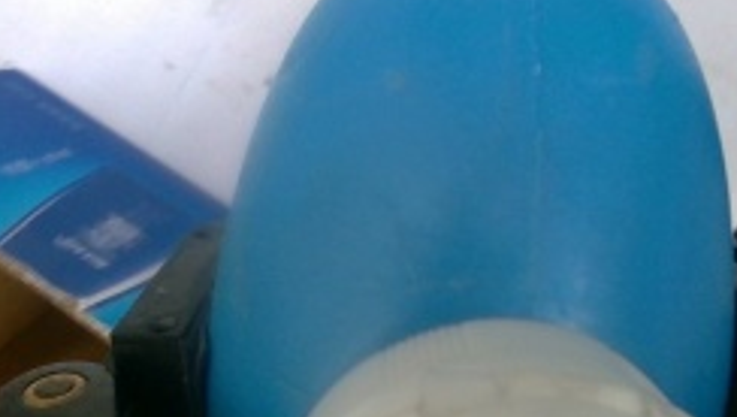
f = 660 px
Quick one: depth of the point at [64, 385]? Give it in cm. around 7.1 cm
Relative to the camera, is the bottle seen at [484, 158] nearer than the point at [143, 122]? yes
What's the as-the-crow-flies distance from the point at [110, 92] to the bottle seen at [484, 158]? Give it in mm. around 352 mm
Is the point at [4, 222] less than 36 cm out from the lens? yes
